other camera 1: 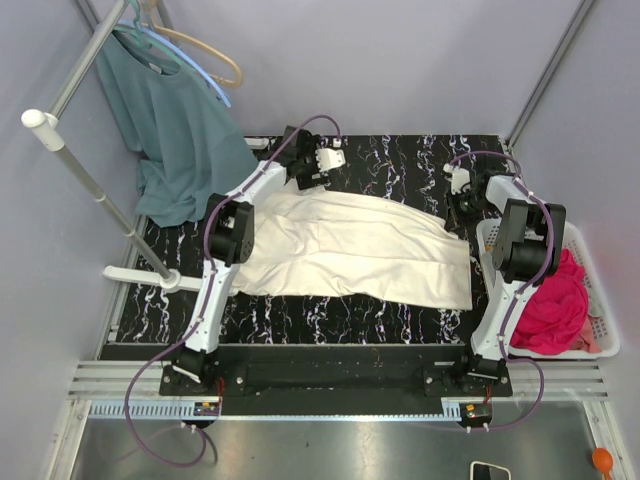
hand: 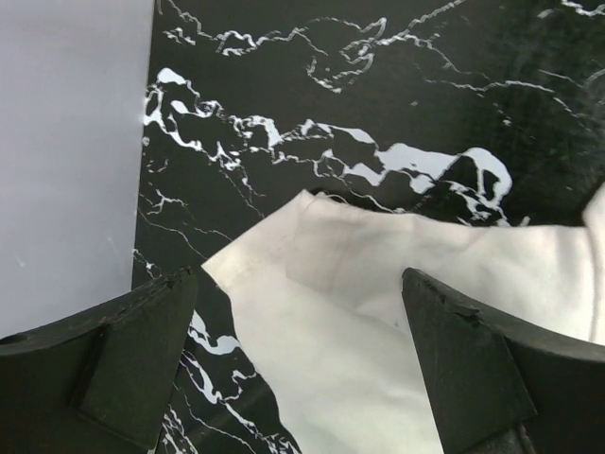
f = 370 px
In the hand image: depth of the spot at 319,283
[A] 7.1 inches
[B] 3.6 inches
A
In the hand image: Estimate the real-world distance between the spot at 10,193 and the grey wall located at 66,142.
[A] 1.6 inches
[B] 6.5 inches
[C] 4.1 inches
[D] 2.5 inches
A
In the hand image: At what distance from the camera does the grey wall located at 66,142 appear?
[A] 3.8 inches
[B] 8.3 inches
B
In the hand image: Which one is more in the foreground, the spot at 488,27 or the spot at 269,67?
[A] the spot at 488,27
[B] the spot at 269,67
A
